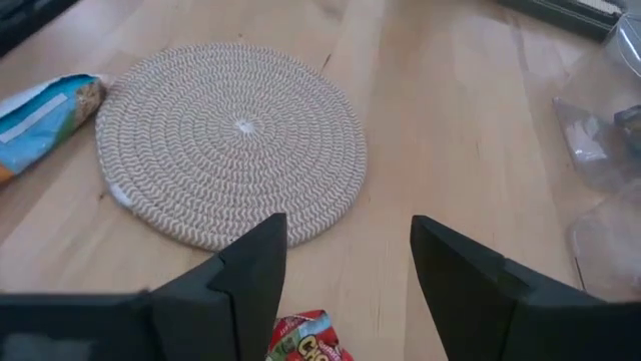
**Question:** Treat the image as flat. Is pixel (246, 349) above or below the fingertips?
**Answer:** Below

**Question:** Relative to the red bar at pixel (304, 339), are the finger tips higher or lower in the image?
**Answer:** Higher

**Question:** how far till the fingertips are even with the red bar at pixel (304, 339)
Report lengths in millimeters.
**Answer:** About 33 mm

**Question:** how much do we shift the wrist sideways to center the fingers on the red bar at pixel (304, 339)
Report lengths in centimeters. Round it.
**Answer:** 2 cm to the left

